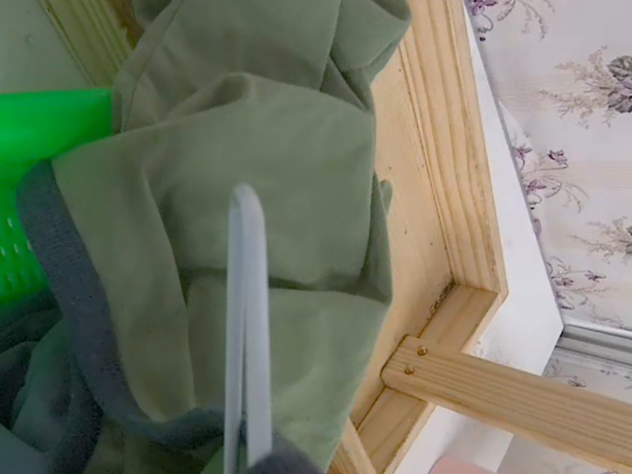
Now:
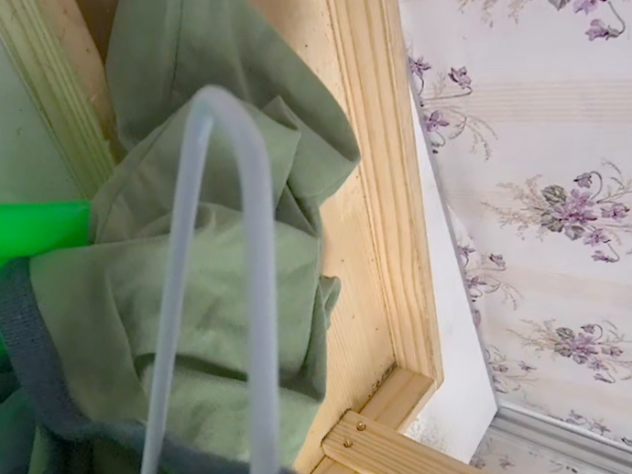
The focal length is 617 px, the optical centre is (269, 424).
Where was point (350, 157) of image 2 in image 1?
[400, 17]
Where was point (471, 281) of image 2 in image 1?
[529, 185]
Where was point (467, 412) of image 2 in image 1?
[531, 332]
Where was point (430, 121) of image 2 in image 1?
[474, 2]
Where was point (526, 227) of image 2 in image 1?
[590, 113]
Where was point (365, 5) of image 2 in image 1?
out of view
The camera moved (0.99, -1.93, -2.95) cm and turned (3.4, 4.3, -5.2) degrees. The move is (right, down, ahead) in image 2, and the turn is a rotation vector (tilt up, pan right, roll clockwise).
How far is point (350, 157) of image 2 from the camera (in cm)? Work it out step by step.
In image 1: (400, 17)
Lens distortion: small, but non-square pixels can throw off triangulation
Depth: about 31.7 cm
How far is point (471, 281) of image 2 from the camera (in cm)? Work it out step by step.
In image 1: (529, 185)
Lens distortion: small, but non-square pixels can throw off triangulation
Depth: about 77.6 cm
